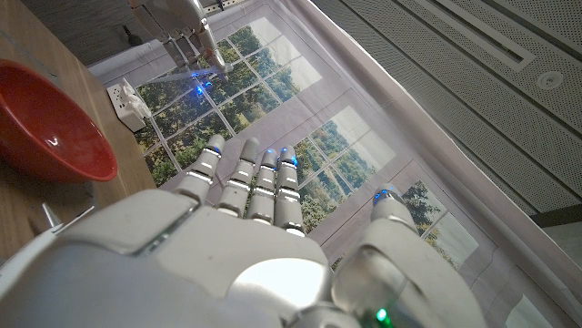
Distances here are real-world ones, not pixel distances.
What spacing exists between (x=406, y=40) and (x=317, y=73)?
0.908 metres

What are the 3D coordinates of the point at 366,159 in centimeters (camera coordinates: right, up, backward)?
(23.4, 3.4, -66.8)

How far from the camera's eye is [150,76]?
0.760m

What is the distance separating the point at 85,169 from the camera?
309 mm

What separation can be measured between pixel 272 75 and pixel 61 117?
1.949ft

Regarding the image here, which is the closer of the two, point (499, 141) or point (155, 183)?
point (155, 183)

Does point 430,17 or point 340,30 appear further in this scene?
point 430,17

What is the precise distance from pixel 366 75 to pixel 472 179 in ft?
1.576

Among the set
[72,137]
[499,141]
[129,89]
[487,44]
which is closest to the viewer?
[72,137]

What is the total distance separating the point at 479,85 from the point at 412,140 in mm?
784

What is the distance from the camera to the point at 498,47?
974mm

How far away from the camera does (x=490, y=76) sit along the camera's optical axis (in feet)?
3.436

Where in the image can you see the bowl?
(50, 132)

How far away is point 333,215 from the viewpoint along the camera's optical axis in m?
0.602

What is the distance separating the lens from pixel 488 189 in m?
0.647

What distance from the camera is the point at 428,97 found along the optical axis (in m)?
1.329

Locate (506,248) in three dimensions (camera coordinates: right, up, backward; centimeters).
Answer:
(62.3, -20.9, -59.8)

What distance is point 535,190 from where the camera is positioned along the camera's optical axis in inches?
43.53
